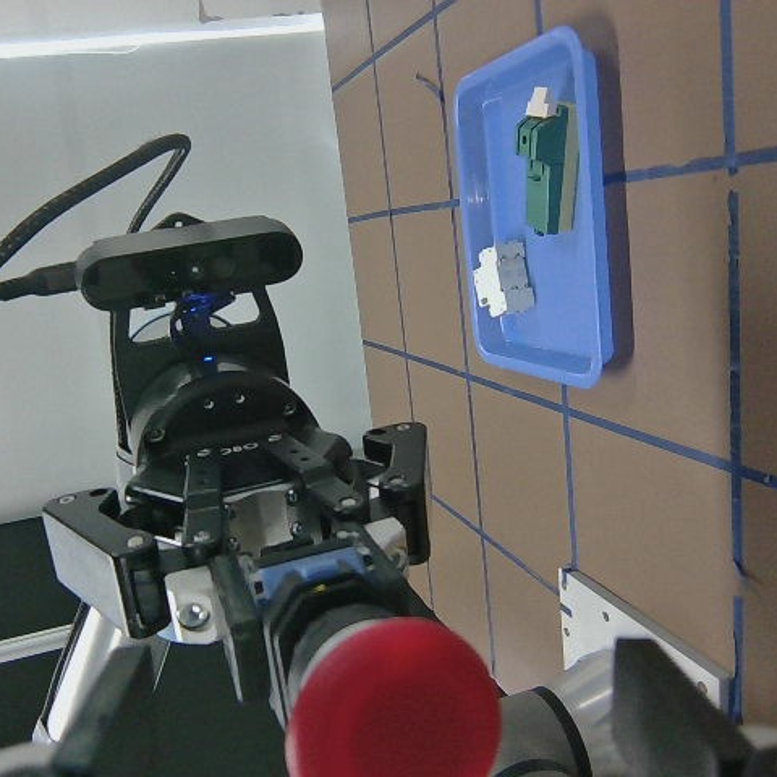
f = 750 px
### Hey, is the red cap at pixel 402,703 within 8 centimetres of your fingertips right now? (yes/no)
yes

